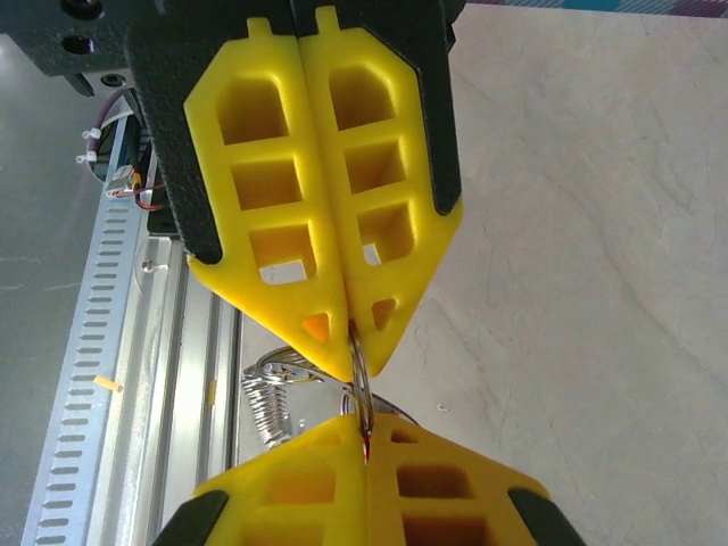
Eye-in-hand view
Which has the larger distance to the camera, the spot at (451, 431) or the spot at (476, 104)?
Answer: The spot at (476, 104)
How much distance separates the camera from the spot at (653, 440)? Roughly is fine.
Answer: 37 cm
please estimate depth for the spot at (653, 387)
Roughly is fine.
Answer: 39 cm
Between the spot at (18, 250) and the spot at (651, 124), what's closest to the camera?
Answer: The spot at (18, 250)
